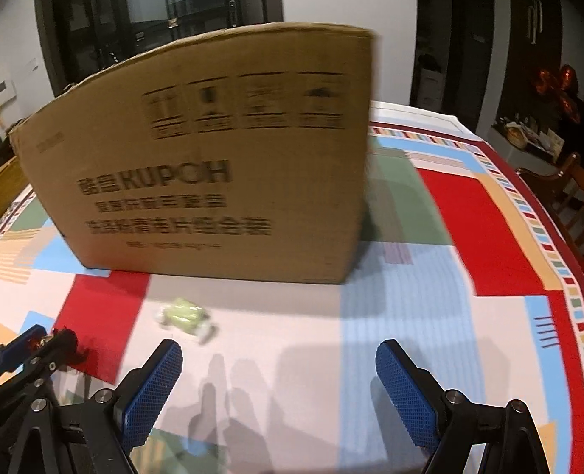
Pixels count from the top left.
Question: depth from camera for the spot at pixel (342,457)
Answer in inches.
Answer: About 3.9 inches.

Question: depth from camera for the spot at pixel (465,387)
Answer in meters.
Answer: The spot at pixel (465,387) sits about 0.117 meters away.

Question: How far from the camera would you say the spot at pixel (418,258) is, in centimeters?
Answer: Roughly 19.2 centimeters.

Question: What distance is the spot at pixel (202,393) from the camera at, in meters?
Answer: 0.125 meters from the camera.

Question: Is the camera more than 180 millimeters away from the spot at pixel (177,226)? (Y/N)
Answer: N

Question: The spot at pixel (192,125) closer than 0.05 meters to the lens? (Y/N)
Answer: N

